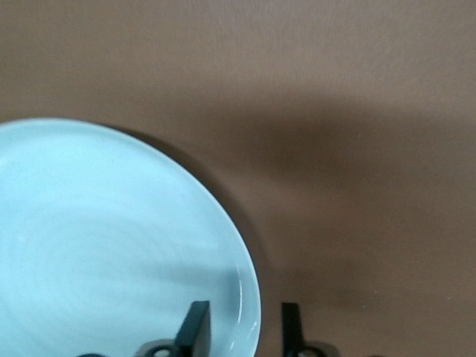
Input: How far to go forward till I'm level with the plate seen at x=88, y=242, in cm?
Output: Approx. 4.6 cm.
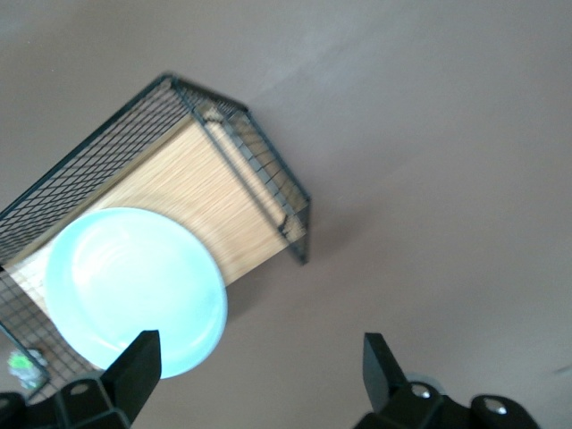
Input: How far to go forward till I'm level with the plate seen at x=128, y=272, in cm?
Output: Approx. 18.8 cm.
